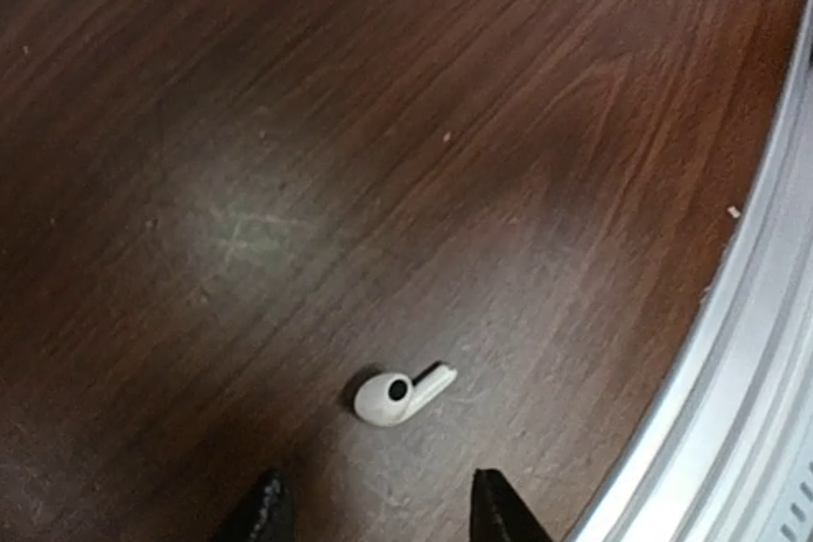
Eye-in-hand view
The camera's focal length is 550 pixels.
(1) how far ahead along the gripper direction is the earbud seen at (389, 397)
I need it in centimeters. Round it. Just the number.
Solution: 5
